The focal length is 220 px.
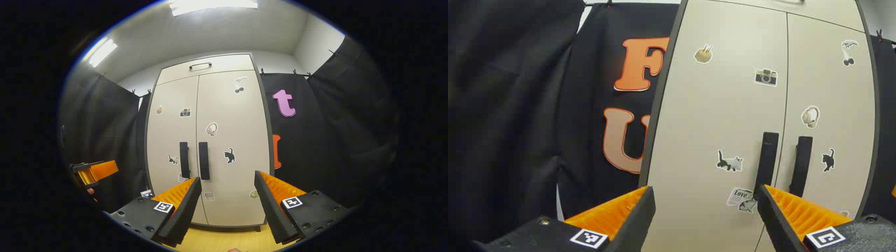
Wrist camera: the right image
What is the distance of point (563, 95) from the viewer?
933 mm

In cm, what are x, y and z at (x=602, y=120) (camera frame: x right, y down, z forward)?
(-32.7, -1.9, 96.4)

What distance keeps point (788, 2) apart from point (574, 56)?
99.1 cm

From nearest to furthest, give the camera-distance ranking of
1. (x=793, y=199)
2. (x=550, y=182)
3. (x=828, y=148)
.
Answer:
(x=793, y=199) → (x=828, y=148) → (x=550, y=182)

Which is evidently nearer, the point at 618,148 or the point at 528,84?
the point at 528,84

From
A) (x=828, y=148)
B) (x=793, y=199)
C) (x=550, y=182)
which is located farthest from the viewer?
(x=550, y=182)

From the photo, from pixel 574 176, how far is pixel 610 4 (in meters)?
1.09

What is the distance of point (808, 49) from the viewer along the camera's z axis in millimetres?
388

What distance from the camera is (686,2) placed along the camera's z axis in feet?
1.47

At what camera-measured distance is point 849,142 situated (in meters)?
0.35

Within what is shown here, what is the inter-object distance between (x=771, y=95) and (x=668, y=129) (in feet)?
0.74

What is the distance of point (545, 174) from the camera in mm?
851

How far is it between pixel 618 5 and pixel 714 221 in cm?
124.7

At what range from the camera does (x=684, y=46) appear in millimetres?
433

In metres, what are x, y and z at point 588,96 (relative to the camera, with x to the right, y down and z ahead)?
(-0.413, -0.145, 0.980)

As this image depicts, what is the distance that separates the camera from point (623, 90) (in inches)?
37.20

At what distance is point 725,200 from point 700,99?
240mm

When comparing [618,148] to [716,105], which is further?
[618,148]

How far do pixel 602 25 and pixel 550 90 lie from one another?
0.50 meters

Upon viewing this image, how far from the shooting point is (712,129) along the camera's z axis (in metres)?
0.41

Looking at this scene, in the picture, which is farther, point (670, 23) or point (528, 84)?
point (670, 23)

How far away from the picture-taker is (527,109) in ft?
2.41

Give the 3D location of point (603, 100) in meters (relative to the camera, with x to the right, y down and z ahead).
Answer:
(-0.329, -0.121, 0.965)
